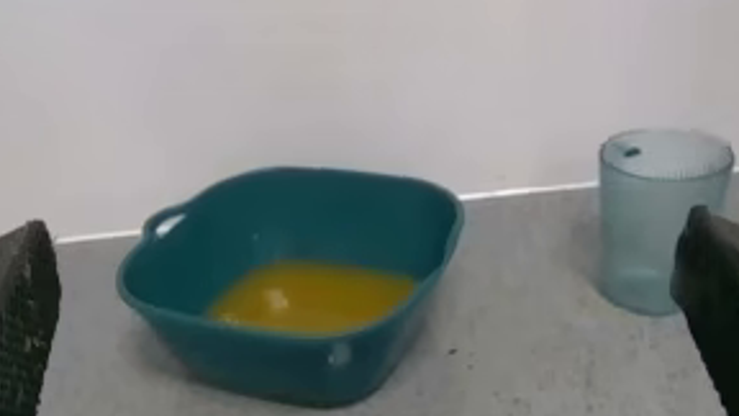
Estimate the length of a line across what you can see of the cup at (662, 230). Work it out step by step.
Physical span ≈ 12.9 cm
Opposite edges: (658, 315), (668, 133)
Apparent span = √((668 − 658)² + (315 − 133)²) = 182 px
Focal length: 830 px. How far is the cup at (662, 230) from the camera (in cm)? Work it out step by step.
Depth = focal length × physical span / apparent span = 830 × 12.9 / 182 = 58.8 cm
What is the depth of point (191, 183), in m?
0.774
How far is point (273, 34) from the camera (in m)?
0.702
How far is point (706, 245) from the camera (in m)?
0.111
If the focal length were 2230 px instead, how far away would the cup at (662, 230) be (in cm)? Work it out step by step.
Depth = focal length × physical span / apparent span = 2230 × 12.9 / 182 = 158.1 cm
